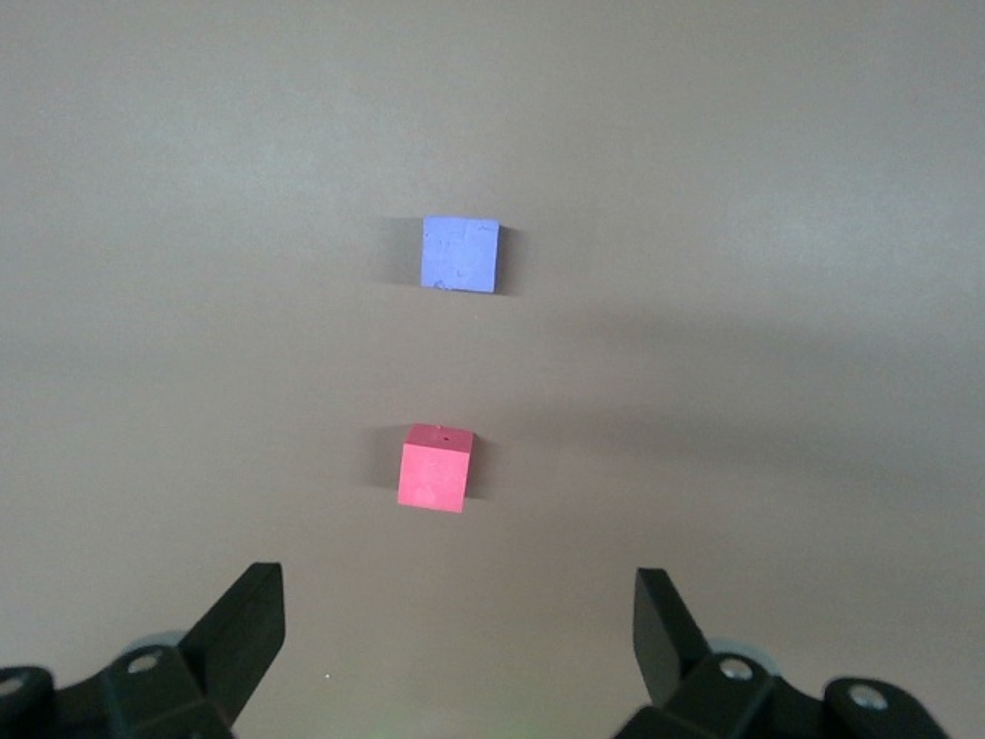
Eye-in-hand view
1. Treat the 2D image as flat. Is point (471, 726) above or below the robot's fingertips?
In the 2D image, point (471, 726) is below the robot's fingertips.
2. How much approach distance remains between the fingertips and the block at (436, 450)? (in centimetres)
It's 37.1 centimeters.
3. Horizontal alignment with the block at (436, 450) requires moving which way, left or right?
It's left for the block at (436, 450).
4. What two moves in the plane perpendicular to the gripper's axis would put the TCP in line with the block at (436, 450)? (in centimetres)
Move the gripper 4.5 centimeters to the left and 3.7 centimeters down.
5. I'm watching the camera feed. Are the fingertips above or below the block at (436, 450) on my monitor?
In the image, the fingertips are below the block at (436, 450).
